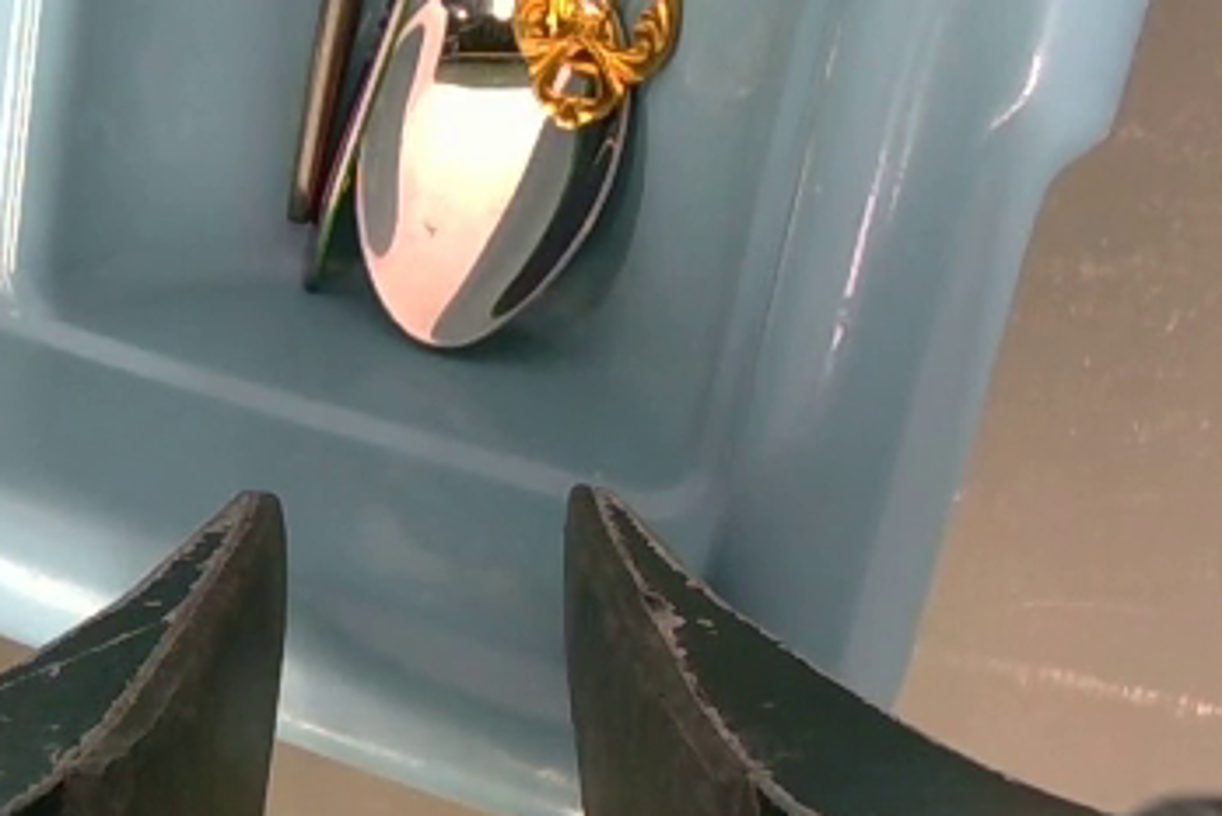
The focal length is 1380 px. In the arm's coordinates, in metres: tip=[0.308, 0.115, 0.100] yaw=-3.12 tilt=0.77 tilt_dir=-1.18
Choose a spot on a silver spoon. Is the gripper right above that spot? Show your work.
Silver spoon: pixel (477, 197)
Where the gripper would land: (557, 411)
Error right in the picture: about -0.014 m
Error up in the picture: about 0.030 m
Picture right, in the arm's axes = (cos(yaw), sin(yaw)) = (cos(-3.12), sin(-3.12)) = (-1.000, -0.022)
Picture up, in the arm's axes = (-sin(yaw), cos(yaw)) = (0.022, -1.000)
Move = error right * picture right + error up * picture up = -0.014 * (-1.000, -0.022) + 0.030 * (0.022, -1.000) = (0.015, -0.030) m
Goal = tip + move = (0.308, 0.115) + (0.015, -0.030) = (0.323, 0.085) m
Length of the move = sqrt(0.015^2 + (-0.030)^2) = 0.034 m
Lined up (within 0.02 m)? 0.034 >= 0.02, so no
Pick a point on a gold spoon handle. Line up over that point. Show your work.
Gold spoon handle: pixel (586, 57)
Where the gripper would land: (557, 411)
Error right in the picture: about 0.000 m
Error up in the picture: about 0.052 m
Picture right, in the arm's axes = (cos(yaw), sin(yaw)) = (cos(-3.12), sin(-3.12)) = (-1.000, -0.022)
Picture up, in the arm's axes = (-sin(yaw), cos(yaw)) = (0.022, -1.000)
Move = error right * picture right + error up * picture up = 0.000 * (-1.000, -0.022) + 0.052 * (0.022, -1.000) = (0.001, -0.052) m
Goal = tip + move = (0.308, 0.115) + (0.001, -0.052) = (0.309, 0.063) m
Length of the move = sqrt(0.001^2 + (-0.052)^2) = 0.052 m
Lined up before moving (within 0.02 m)? 0.052 >= 0.02, so no
